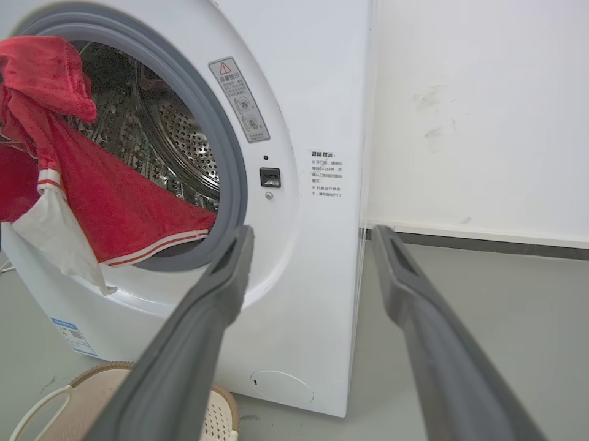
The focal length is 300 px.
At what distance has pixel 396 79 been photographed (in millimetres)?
744

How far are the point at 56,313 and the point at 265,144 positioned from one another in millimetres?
593

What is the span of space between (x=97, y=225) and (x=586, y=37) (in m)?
0.969

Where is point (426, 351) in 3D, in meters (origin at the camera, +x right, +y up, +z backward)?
(0.031, -0.030, -0.068)

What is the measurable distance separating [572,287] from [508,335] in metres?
0.284

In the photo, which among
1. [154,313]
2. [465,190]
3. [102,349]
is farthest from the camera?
[465,190]

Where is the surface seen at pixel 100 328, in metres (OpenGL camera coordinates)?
(-0.373, -0.208, -0.587)

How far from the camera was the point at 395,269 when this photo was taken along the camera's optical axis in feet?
0.286

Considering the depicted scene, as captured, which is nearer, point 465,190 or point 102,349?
point 102,349

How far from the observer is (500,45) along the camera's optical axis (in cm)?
64.0

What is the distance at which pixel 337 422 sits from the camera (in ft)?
1.801

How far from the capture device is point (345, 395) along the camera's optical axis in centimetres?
49.2

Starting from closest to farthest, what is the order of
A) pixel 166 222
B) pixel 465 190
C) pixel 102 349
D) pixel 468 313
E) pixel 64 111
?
pixel 64 111, pixel 166 222, pixel 102 349, pixel 468 313, pixel 465 190

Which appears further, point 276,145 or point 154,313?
point 154,313

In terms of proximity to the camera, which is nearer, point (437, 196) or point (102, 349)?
point (102, 349)

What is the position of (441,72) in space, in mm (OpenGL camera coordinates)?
(356, 361, -705)

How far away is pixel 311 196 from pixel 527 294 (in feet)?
2.561

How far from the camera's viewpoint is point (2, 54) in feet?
0.804

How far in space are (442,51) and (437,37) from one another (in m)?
0.034

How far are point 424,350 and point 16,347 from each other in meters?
1.025

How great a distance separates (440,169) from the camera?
0.834 meters

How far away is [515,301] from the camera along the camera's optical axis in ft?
2.438

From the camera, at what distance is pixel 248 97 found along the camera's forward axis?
0.954ft
